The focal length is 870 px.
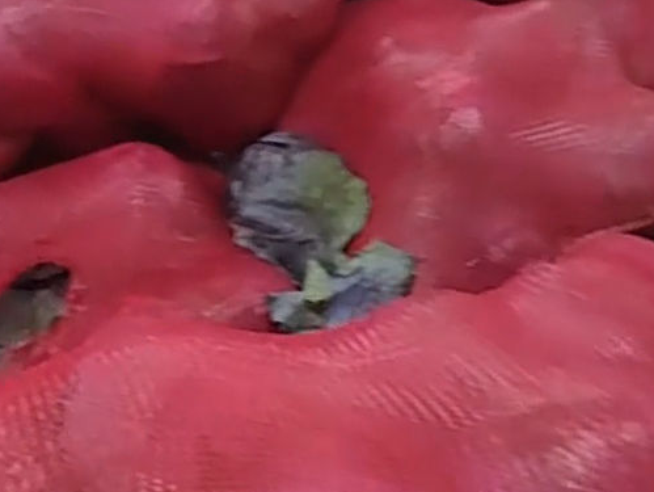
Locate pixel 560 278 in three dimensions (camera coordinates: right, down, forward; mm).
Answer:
(188, 26, 709)

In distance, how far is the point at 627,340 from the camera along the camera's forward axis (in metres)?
0.630

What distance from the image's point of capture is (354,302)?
82.9 cm

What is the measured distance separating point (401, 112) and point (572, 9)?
0.241 metres

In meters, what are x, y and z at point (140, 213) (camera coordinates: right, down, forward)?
(-0.194, -0.035, 0.911)

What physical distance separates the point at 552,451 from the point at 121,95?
61.4 cm

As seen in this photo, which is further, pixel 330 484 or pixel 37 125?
pixel 37 125

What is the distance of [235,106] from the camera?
1.028 m

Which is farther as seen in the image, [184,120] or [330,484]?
[184,120]

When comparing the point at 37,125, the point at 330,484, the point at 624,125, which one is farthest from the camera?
the point at 37,125

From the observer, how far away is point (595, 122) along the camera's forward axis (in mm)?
839

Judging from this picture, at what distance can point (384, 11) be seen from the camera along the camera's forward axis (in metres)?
1.042

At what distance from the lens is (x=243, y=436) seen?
0.601 m

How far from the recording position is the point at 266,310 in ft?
2.704

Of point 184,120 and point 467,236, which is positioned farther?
point 184,120

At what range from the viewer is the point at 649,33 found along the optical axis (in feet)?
3.289

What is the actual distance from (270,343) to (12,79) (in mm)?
409

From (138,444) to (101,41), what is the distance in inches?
18.46

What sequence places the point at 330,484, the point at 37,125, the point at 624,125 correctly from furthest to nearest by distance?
the point at 37,125, the point at 624,125, the point at 330,484

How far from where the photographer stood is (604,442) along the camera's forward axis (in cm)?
52.9

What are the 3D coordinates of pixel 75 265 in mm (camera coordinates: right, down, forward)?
(-242, 18, 847)

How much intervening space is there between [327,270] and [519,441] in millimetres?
327

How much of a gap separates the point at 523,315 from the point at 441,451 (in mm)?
144
